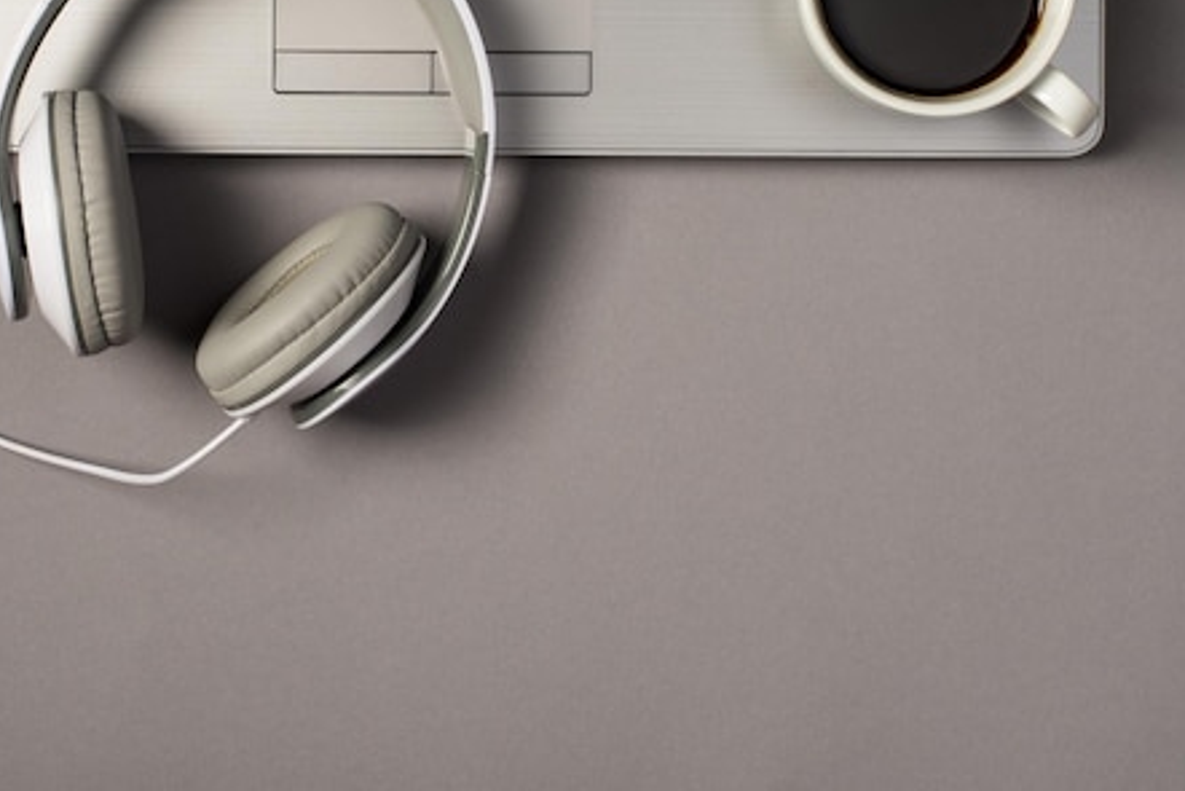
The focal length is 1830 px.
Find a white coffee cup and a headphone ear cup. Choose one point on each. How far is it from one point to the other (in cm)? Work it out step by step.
White coffee cup: at (1022, 17), depth ≈ 64.6 cm
Headphone ear cup: at (81, 223), depth ≈ 61.4 cm
Offset across the image ≈ 33.2 cm
Depth offset = 64.6 - 61.4 = 3.2 cm
Distance = √(offset across the image² + depth offset²) = √(33.2² + 3.2²) = 33.4 cm
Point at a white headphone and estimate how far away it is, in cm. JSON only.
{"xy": [317, 274], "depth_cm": 61.7}
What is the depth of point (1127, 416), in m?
0.69
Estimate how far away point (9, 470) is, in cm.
69.1
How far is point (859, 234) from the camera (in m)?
0.69
